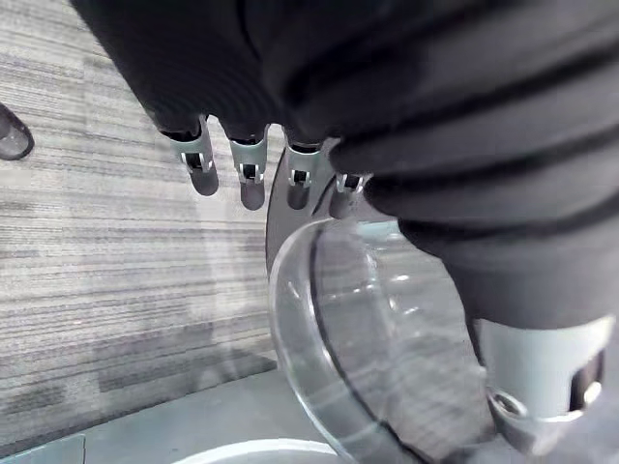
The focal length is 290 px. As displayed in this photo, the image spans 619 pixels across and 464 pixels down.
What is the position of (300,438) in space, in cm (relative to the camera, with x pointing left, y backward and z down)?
(2.2, -36.0, 24.5)

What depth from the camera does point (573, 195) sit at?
4.9cm

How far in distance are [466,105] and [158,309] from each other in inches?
23.22

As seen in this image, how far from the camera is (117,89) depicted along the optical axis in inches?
19.49

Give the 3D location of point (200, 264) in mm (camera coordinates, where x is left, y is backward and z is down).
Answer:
(228, -566, 46)

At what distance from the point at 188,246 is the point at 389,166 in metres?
0.556

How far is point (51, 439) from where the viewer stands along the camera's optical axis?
0.439m

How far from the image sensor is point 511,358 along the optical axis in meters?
0.085

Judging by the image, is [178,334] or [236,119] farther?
[178,334]

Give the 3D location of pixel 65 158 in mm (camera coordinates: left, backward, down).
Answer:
(399, -458, -131)

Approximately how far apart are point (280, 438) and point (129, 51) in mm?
415

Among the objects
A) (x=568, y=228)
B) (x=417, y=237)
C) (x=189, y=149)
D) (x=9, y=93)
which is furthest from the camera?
(x=9, y=93)

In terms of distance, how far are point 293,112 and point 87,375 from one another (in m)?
0.597

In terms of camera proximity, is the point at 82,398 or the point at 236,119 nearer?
the point at 236,119

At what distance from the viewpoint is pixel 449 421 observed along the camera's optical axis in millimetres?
274

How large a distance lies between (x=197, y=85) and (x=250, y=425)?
17.31 inches

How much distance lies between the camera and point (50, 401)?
443 millimetres

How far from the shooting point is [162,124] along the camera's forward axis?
0.102 m

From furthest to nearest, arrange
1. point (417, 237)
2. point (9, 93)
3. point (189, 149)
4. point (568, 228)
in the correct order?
1. point (9, 93)
2. point (189, 149)
3. point (417, 237)
4. point (568, 228)

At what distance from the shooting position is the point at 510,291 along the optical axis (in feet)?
0.228

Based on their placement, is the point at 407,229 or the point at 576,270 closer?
the point at 576,270

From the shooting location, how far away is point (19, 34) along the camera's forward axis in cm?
42.7
